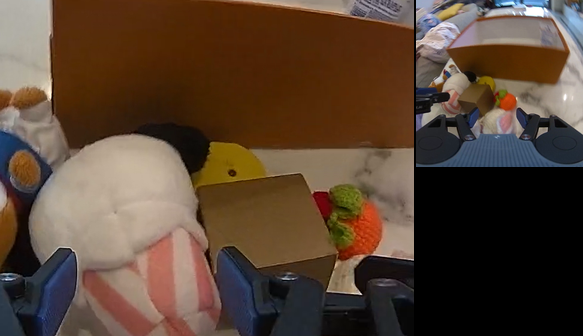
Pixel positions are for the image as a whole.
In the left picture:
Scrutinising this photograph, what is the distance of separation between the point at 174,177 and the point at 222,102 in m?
0.07

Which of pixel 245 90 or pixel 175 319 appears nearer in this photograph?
pixel 175 319

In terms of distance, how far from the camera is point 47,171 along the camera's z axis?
221 mm

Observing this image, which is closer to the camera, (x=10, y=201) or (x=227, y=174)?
(x=10, y=201)

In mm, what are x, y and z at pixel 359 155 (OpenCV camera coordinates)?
(123, -10, 346)

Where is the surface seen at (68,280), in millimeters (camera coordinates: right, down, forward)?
(-40, 33, 124)

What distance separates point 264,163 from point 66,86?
0.491 feet

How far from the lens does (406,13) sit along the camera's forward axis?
1.157 ft

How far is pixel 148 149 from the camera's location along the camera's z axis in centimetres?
22.0

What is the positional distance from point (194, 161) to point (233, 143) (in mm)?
56

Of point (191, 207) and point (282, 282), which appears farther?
point (191, 207)

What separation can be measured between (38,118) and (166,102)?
0.07 meters

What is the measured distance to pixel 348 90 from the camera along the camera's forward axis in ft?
0.89

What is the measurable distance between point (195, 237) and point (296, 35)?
11.4cm

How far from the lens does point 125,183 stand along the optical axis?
0.20 m

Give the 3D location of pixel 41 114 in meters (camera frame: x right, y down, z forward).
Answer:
(-0.090, -0.029, 0.230)

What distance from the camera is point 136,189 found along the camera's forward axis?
200 millimetres

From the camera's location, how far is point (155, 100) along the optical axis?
250 millimetres

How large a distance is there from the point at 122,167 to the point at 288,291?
121 millimetres

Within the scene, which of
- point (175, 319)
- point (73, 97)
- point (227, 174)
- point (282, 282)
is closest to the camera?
point (282, 282)

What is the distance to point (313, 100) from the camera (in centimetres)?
27.2

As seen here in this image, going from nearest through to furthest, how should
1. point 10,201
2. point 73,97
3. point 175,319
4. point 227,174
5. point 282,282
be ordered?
point 282,282 → point 175,319 → point 10,201 → point 73,97 → point 227,174

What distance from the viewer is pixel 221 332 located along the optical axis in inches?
9.59
